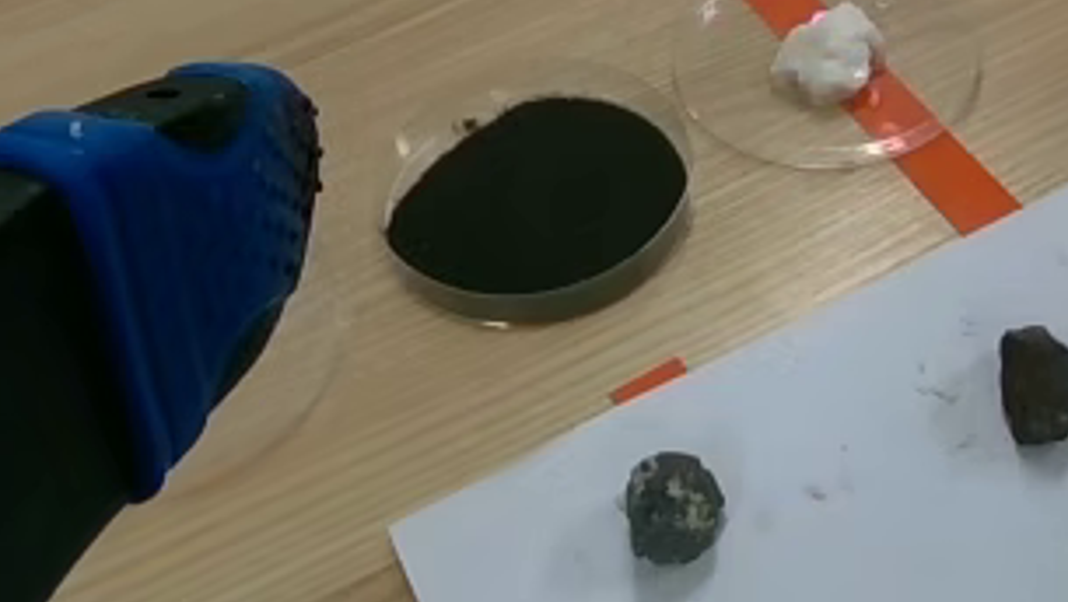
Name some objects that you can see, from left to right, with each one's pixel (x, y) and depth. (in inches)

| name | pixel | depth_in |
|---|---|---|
| petri dish | [309, 341] | 14.0 |
| black powder | [544, 194] | 15.0 |
| petri dish | [548, 194] | 15.0 |
| black rock | [674, 505] | 11.5 |
| white cotton ball | [824, 61] | 15.7 |

